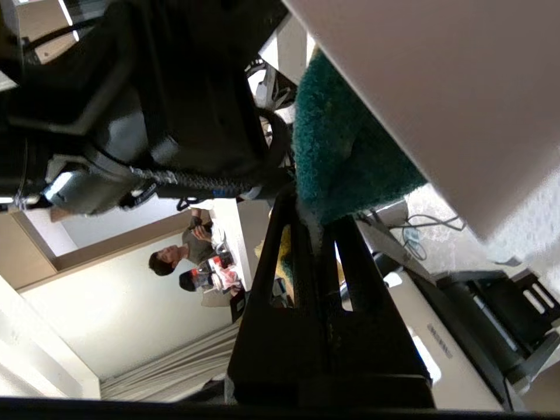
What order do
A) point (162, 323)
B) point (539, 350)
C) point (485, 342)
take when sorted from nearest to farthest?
point (485, 342) < point (539, 350) < point (162, 323)

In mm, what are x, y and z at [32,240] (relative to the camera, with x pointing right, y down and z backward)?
(-2114, 256, -3150)

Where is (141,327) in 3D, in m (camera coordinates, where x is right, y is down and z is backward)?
(-1.603, 1.350, -4.286)

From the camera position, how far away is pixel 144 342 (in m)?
4.456

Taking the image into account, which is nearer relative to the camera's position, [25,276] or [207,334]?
[25,276]

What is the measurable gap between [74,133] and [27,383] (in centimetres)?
419.7

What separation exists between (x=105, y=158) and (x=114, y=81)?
4.2 centimetres

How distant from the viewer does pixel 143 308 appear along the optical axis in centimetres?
410.6

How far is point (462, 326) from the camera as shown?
1.530 ft

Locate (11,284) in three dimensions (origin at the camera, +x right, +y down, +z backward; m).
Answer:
(-2.411, 0.672, -3.296)

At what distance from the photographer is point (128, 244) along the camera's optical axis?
11.944ft

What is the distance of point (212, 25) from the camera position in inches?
6.35

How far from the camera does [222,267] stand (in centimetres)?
183.8

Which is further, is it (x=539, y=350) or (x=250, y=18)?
(x=539, y=350)

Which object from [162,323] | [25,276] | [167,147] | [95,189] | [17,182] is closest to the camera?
[167,147]

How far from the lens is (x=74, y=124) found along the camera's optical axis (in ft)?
0.573

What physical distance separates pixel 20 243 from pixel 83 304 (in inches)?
37.71

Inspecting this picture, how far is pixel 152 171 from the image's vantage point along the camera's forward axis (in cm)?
19.3

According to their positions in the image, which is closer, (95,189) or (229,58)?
(229,58)

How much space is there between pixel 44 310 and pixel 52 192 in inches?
163.96

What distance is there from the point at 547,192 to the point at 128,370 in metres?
5.200

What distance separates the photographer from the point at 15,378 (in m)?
3.228

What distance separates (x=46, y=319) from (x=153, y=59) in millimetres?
4353
